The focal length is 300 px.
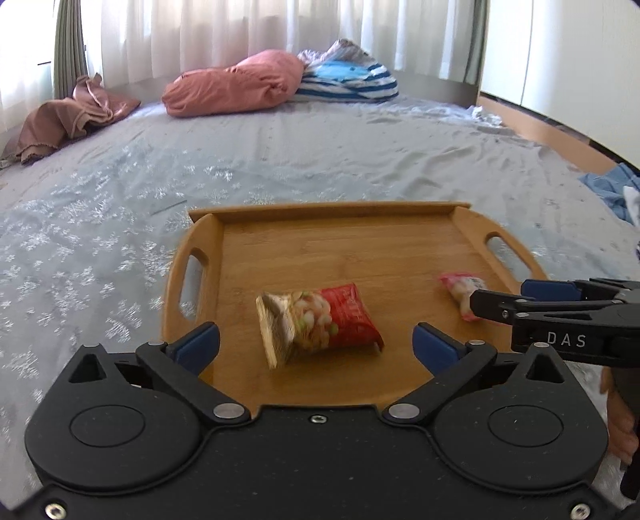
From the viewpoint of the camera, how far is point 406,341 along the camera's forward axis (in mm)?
220

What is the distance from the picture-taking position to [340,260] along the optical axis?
11.54 inches

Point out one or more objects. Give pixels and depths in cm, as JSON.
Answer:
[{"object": "red snack packet", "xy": [320, 320], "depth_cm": 19.1}, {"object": "wooden tray", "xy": [340, 240], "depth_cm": 31.9}]

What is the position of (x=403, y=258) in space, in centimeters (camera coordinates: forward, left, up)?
(30.3, -8.7, -0.6)

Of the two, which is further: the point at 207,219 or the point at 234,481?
the point at 207,219

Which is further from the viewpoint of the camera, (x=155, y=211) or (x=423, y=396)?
(x=155, y=211)

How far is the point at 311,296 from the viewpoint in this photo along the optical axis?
204 mm

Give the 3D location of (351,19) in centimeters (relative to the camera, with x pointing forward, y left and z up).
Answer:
(117.6, -16.1, 118.2)

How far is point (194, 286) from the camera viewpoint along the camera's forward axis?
251 mm

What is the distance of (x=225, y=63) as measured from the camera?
1.210 metres

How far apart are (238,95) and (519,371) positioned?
98.6cm

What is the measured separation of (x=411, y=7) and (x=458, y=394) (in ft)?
5.794

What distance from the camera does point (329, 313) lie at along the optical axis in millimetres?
195

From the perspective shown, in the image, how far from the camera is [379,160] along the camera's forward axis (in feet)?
1.783

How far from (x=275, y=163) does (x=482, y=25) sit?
1.629 metres

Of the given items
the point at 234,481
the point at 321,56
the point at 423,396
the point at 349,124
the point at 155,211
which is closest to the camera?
the point at 234,481

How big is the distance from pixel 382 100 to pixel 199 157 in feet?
2.928

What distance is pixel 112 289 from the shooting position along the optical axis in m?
0.233
